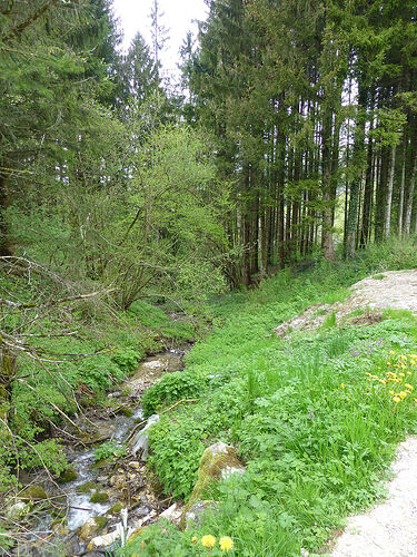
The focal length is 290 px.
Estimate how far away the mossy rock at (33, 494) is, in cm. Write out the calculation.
Edges: (19, 494), (47, 494)
Physical size ≈ 35.5 cm
Size in pixels = 47 − 19 = 28 px
Depth = focal length × physical size ÷ size in pixels = 290 × 35.5 ÷ 28 = 367.7 cm
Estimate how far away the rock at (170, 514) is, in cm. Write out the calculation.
Edges: (159, 515), (182, 515)
Physical size ≈ 24.5 cm
Size in pixels = 182 − 159 = 23 px
Depth = focal length × physical size ÷ size in pixels = 290 × 24.5 ÷ 23 = 308.9 cm
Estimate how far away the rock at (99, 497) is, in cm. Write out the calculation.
Edges: (90, 497), (108, 497)
Physical size ≈ 24.3 cm
Size in pixels = 108 − 90 = 18 px
Depth = focal length × physical size ÷ size in pixels = 290 × 24.3 ÷ 18 = 391.5 cm
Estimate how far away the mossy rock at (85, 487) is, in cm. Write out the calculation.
Edges: (77, 491), (95, 485)
Physical size ≈ 26.8 cm
Size in pixels = √((95 − 77)² + (491 − 485)²) = 19 px
Depth = focal length × physical size ÷ size in pixels = 290 × 26.8 ÷ 19 = 409.1 cm
